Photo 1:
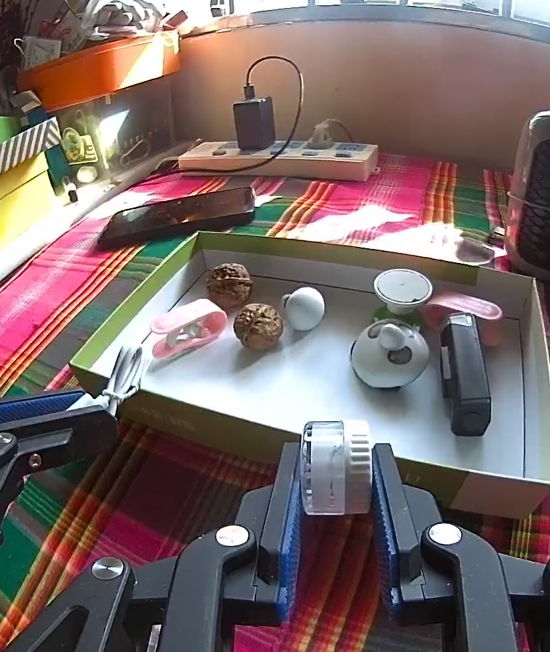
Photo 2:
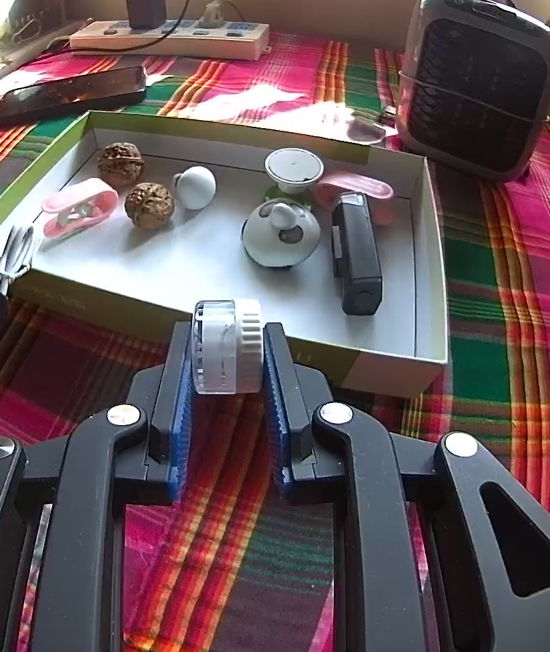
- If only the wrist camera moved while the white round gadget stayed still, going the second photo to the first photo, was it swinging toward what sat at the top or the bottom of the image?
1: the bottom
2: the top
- 2: the top
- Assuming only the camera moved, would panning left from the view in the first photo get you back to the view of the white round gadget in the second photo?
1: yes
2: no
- 2: no
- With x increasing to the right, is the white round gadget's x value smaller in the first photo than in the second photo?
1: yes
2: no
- 2: no
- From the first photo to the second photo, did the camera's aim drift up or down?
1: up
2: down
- 2: down
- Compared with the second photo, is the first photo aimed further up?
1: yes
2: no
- 1: yes
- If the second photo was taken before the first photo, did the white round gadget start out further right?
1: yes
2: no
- 2: no
